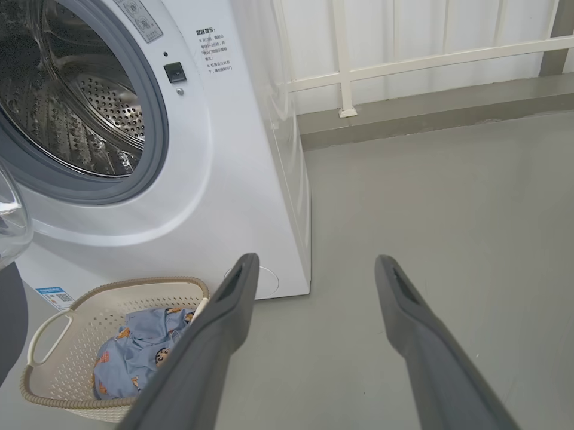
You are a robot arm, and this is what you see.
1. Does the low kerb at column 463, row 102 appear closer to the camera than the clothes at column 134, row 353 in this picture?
No
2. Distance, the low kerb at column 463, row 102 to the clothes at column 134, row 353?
Around 117.5 cm, point to point.
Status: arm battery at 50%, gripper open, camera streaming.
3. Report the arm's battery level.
50%
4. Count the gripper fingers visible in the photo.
Two gripper fingers.
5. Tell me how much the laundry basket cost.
I can't tell the basket's price from the photo.
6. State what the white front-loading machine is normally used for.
It is normally used for washing clothes.
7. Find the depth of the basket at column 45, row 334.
Roughly 47.8 cm from the viewpoint.
